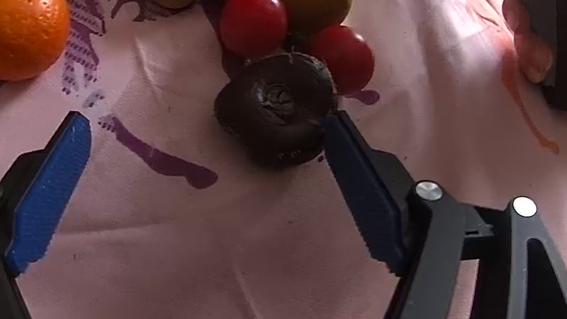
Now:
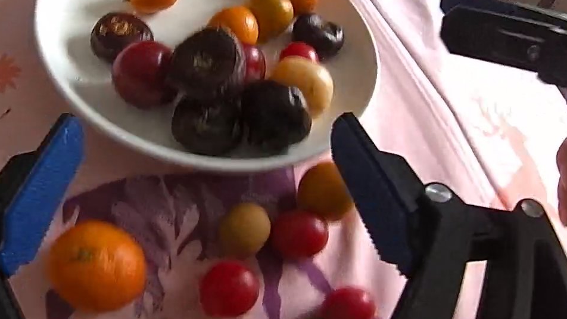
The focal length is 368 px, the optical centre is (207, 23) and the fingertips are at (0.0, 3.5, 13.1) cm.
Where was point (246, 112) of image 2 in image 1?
out of view
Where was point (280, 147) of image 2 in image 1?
out of view
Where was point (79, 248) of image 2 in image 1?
out of view
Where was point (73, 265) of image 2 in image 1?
out of view
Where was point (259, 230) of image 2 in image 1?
out of view
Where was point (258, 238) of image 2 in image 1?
out of view
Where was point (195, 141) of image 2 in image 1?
out of view
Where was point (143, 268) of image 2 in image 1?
[66, 12]
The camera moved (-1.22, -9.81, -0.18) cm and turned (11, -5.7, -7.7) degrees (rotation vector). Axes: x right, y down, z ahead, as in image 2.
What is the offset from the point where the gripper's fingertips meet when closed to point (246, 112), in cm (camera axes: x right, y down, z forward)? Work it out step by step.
Match in image 1: out of view, so can't triangulate
Depth ≈ 19.4 cm
Right of the camera ≈ 2.2 cm
Down from the camera ≈ 4.8 cm
From the fingertips = (right, down, depth) − fingertips = (2.2, 4.8, 19.4) − (0.0, 3.5, 13.1) = (2.2, 1.3, 6.3) cm
Between the fingers? no
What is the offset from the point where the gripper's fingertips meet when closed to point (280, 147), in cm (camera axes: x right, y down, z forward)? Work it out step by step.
Match in image 1: out of view, so can't triangulate
Depth ≈ 18.9 cm
Right of the camera ≈ 4.0 cm
Down from the camera ≈ 6.8 cm
From the fingertips = (right, down, depth) − fingertips = (4.0, 6.8, 18.9) − (0.0, 3.5, 13.1) = (4.0, 3.3, 5.8) cm
Between the fingers? no
